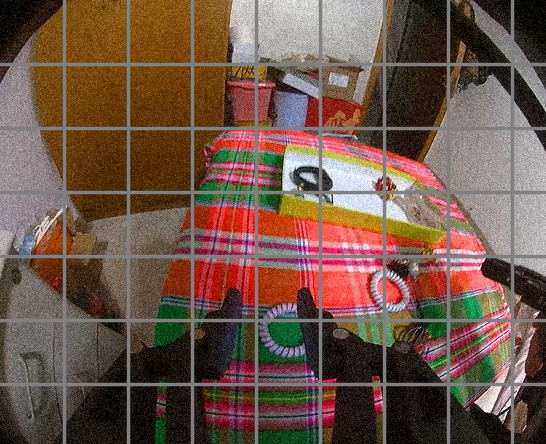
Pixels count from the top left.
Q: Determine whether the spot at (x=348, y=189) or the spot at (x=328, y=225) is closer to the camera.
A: Should be the spot at (x=328, y=225).
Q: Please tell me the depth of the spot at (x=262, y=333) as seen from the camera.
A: Its depth is about 0.169 meters.
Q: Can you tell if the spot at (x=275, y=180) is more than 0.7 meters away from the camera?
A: no
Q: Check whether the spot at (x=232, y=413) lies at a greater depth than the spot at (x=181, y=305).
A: no
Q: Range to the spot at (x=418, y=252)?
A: That's 0.258 meters.
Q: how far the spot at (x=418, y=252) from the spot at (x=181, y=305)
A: I get 0.319 meters.
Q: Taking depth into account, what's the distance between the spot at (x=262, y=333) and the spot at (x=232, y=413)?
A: My estimate is 0.078 meters.
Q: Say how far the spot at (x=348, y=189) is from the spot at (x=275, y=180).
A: Roughly 0.122 meters in a straight line.
